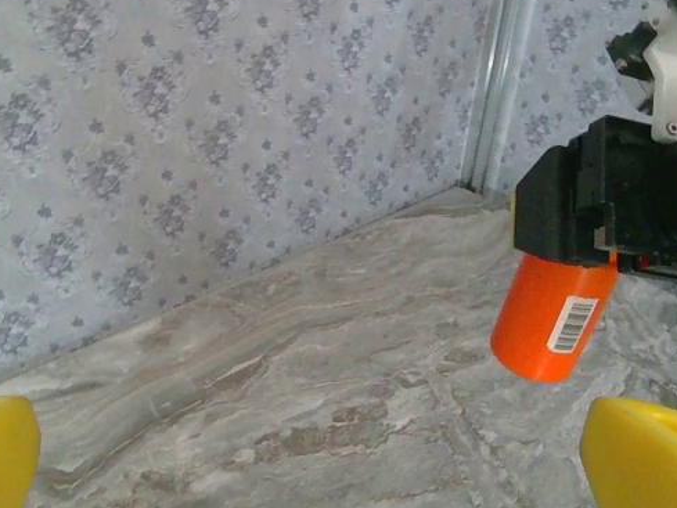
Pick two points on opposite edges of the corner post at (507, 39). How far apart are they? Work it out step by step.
Real span ≈ 5.3 cm
Edges: (486, 36), (526, 43)
Span in the image = √((526 - 486)² + (43 - 36)²) = 41 px
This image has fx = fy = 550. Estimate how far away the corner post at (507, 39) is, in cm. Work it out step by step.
Distance = focal length × real span / span in the image = 550 × 5.3 / 41 = 71.1 cm
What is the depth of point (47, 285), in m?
0.506
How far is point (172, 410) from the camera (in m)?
0.473
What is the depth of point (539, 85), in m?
0.728
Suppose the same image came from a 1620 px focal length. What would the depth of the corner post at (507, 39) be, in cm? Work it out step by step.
Distance = focal length × real span / span in the image = 1620 × 5.3 / 41 = 209.4 cm
